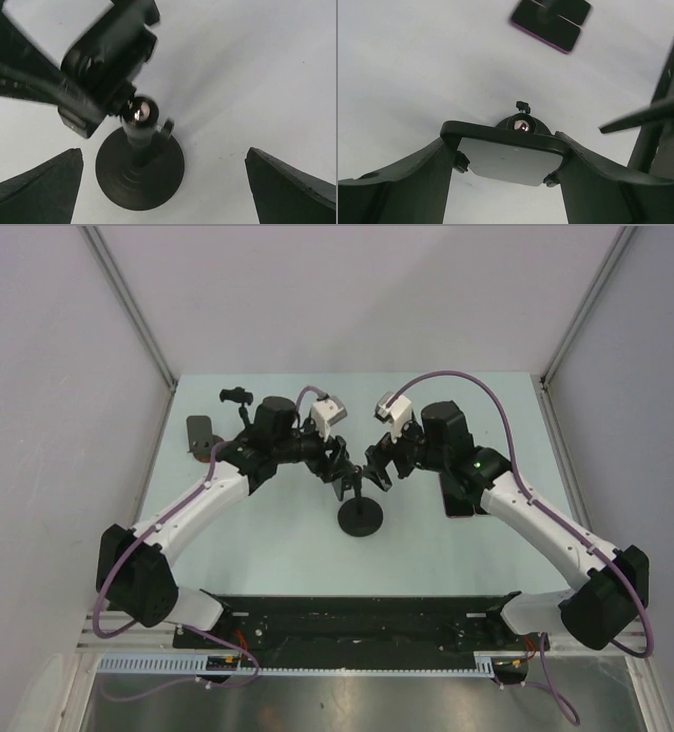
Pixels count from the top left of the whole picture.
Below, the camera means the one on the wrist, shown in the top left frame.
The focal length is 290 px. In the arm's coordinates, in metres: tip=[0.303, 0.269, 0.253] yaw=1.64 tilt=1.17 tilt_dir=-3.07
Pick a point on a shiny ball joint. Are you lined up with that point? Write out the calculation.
Shiny ball joint: at (138, 112)
Where the gripper would land if lowered straight down: (168, 183)
Error right in the image ≈ -0.018 m
Error up in the image ≈ 0.035 m
Image right, in the arm's axes = (cos(yaw), sin(yaw)) = (cos(1.64), sin(1.64)) = (-0.069, 0.998)
Image up, in the arm's axes = (-sin(yaw), cos(yaw)) = (-0.998, -0.069)
Move = error right * image right + error up * image up = -0.018 * (-0.069, 0.998) + 0.035 * (-0.998, -0.069) = (-0.034, -0.020) m
New position = tip + move = (0.303, 0.269) + (-0.034, -0.020) = (0.269, 0.249) m
Length of the move = sqrt((-0.034)^2 + (-0.020)^2) = 0.039 m
Lined up (within 0.02 m)? 0.039 >= 0.02, so no
